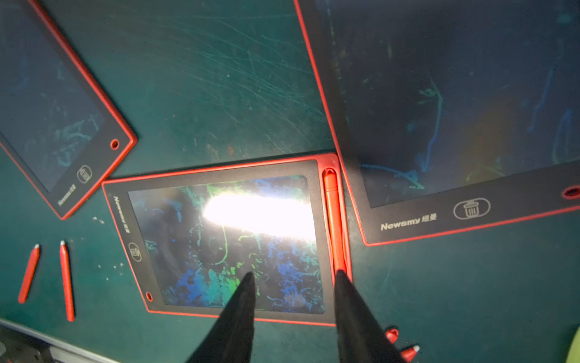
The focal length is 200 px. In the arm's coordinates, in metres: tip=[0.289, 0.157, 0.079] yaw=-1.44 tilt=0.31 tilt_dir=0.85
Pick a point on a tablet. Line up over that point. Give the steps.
Tablet: pixel (210, 224)
Where the gripper would land: (314, 219)
Gap right in the image ≈ -0.094 m
Gap up in the image ≈ -0.014 m
Image right, in the arm's axes = (cos(yaw), sin(yaw)) = (cos(-1.44), sin(-1.44)) = (0.130, -0.991)
Image up, in the arm's axes = (-sin(yaw), cos(yaw)) = (0.991, 0.130)
Move = gap right · image right + gap up · image up = -0.094 · (0.130, -0.991) + (-0.014) · (0.991, 0.130) = (-0.026, 0.091) m
Goal = tip + move = (0.289, 0.157) + (-0.026, 0.091) = (0.263, 0.248) m
Length of the move = √((-0.026)² + 0.091²) = 0.095 m
Lined up already (within 0.02 m)? 0.095 ≥ 0.02, so no
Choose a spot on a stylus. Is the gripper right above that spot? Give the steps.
Stylus: pixel (65, 265)
Where the gripper would land: (314, 219)
Gap right in the image ≈ -0.291 m
Gap up in the image ≈ -0.086 m
Image right, in the arm's axes = (cos(yaw), sin(yaw)) = (cos(-1.44), sin(-1.44)) = (0.130, -0.991)
Image up, in the arm's axes = (-sin(yaw), cos(yaw)) = (0.991, 0.130)
Move = gap right · image right + gap up · image up = -0.291 · (0.130, -0.991) + (-0.086) · (0.991, 0.130) = (-0.123, 0.277) m
Goal = tip + move = (0.289, 0.157) + (-0.123, 0.277) = (0.166, 0.434) m
Length of the move = √((-0.123)² + 0.277²) = 0.303 m
Lined up (within 0.02 m)? 0.303 ≥ 0.02, so no
